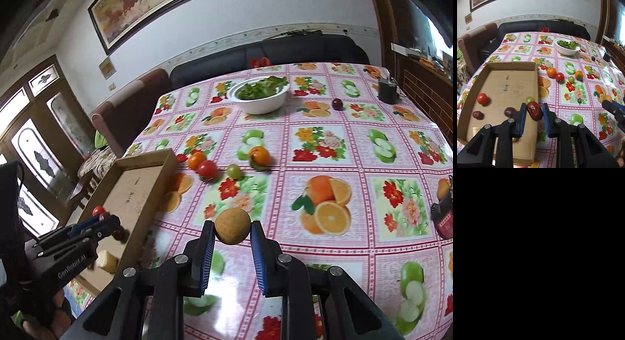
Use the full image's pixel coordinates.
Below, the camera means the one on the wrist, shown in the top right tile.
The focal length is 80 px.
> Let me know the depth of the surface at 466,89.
21.2 cm
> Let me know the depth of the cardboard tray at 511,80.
25.7 cm
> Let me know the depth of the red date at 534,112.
10.8 cm
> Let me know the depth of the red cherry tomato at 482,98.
17.3 cm
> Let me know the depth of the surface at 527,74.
28.4 cm
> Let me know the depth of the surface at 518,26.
116.0 cm
